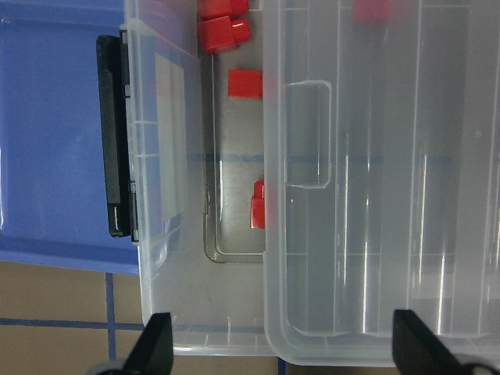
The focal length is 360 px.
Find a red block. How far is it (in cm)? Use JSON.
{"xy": [244, 82], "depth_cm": 41.2}
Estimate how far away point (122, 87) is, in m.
0.30
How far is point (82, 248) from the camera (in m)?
0.48
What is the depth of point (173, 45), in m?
0.35
